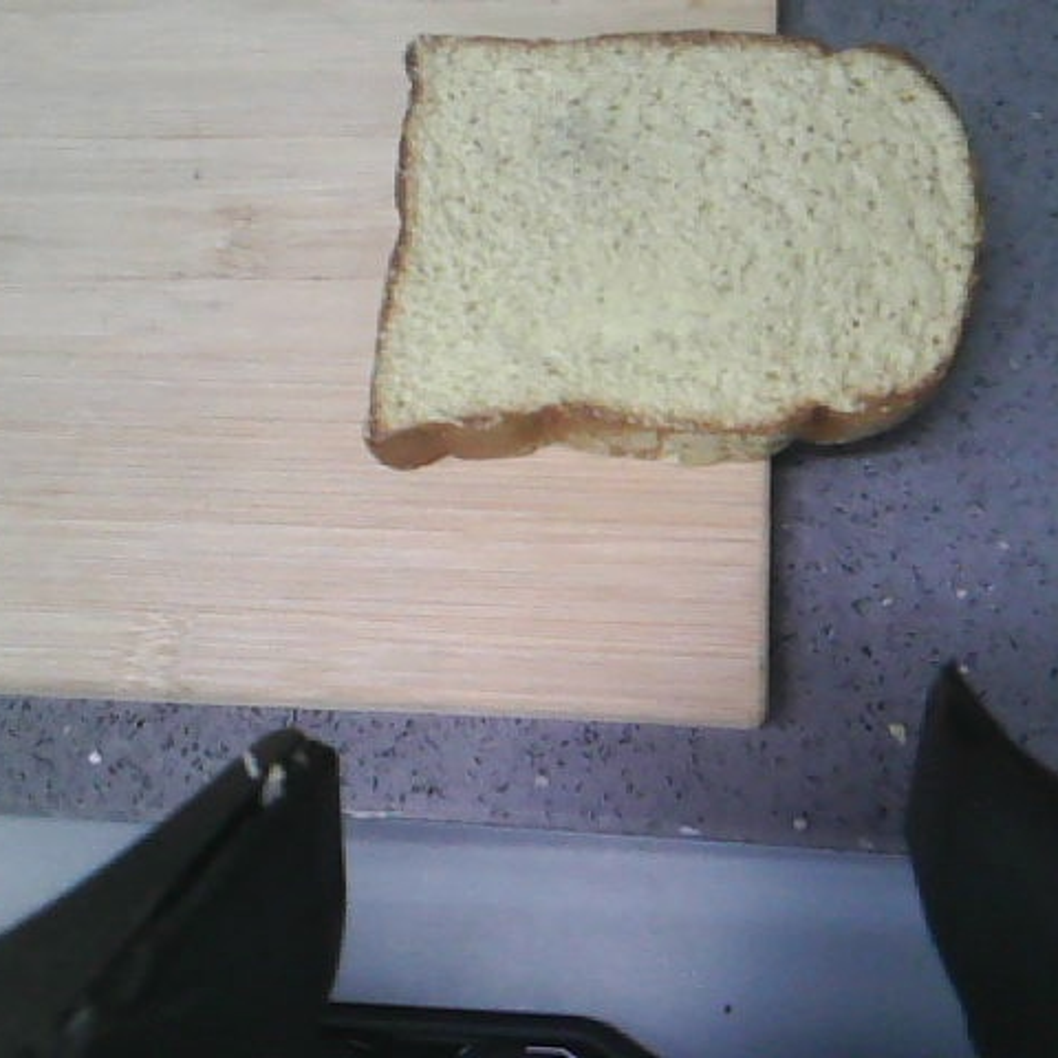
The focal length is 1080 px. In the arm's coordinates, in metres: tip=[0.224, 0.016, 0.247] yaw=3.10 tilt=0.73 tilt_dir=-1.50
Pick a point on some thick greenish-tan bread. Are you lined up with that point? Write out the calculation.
Thick greenish-tan bread: at (688, 247)
Spot straight below the gripper: (687, 861)
Offset right in the image ≈ 0.008 m
Offset up in the image ≈ 0.135 m
Image right, in the arm's axes = (cos(yaw), sin(yaw)) = (cos(3.10), sin(3.10)) = (-0.999, 0.042)
Image up, in the arm's axes = (-sin(yaw), cos(yaw)) = (-0.042, -0.999)
Move = offset right × image right + offset up × image up = 0.008 × (-0.999, 0.042) + 0.135 × (-0.042, -0.999) = (-0.014, -0.135) m
Target = tip + move = (0.224, 0.016) + (-0.014, -0.135) = (0.210, -0.119) m
Length of the move = √((-0.014)² + (-0.135)²) = 0.136 m
Lined up (within 0.02 m)? 0.136 ≥ 0.02, so no
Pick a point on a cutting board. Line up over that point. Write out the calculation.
Cutting board: at (150, 221)
Spot straight below the gripper: (687, 861)
Offset right in the image ≈ -0.138 m
Offset up in the image ≈ 0.168 m
Image right, in the arm's axes = (cos(yaw), sin(yaw)) = (cos(3.10), sin(3.10)) = (-0.999, 0.042)
Image up, in the arm's axes = (-sin(yaw), cos(yaw)) = (-0.042, -0.999)
Move = offset right × image right + offset up × image up = -0.138 × (-0.999, 0.042) + 0.168 × (-0.042, -0.999) = (0.131, -0.174) m
Target = tip + move = (0.224, 0.016) + (0.131, -0.174) = (0.355, -0.158) m
Length of the move = √(0.131² + (-0.174)²) = 0.218 m
Lined up before the move (within 0.02 m)? 0.218 ≥ 0.02, so no
